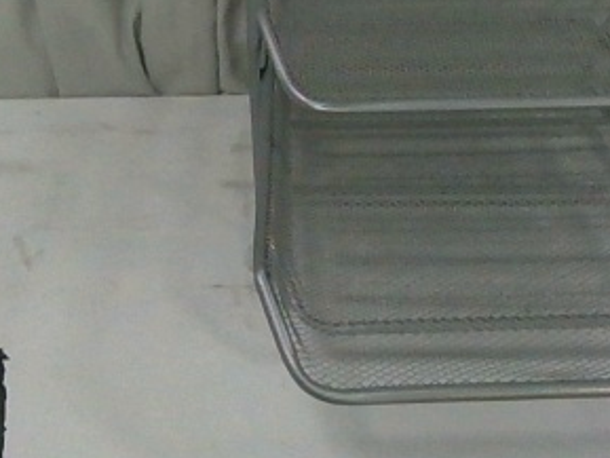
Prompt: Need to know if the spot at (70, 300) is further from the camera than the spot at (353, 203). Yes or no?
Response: No

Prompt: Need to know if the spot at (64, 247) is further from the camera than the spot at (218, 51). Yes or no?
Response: No

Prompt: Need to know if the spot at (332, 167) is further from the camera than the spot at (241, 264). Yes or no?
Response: Yes

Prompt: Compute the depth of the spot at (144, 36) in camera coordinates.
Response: Maybe 693 mm.

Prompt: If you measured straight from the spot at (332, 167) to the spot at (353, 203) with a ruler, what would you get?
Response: Somewhere around 50 mm.

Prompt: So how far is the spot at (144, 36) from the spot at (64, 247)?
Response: I'd say 220 mm.

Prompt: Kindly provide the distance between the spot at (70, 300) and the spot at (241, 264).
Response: ~110 mm

